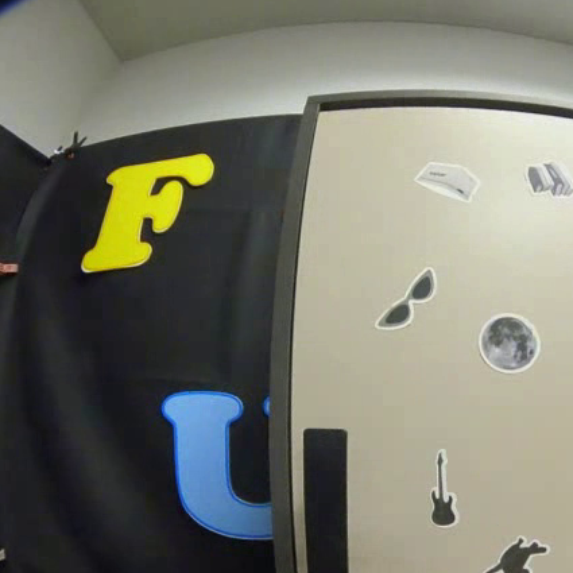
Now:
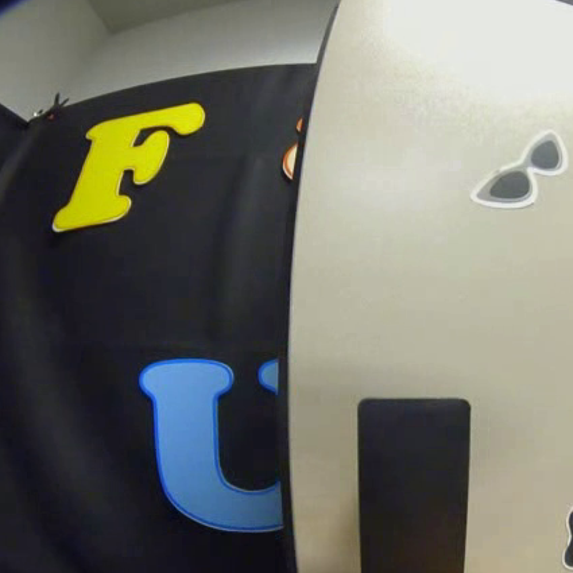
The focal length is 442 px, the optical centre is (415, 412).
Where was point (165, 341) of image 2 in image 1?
[184, 375]
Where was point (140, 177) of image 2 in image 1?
[159, 225]
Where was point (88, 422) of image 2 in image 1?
[117, 441]
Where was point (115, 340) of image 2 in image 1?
[140, 372]
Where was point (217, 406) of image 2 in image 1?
[228, 432]
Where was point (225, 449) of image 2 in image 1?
[235, 469]
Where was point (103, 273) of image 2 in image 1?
[129, 314]
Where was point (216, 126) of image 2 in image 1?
[224, 178]
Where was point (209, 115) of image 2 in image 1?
[217, 167]
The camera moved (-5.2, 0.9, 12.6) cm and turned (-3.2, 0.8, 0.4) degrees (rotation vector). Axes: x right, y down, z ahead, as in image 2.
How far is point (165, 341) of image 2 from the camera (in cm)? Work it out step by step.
In image 1: (184, 375)
Lens distortion: too large to triangulate
Depth by eye ≈ 57.0 cm
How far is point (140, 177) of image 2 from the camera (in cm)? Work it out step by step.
In image 1: (159, 225)
Lens distortion: too large to triangulate
Depth by eye ≈ 55.5 cm
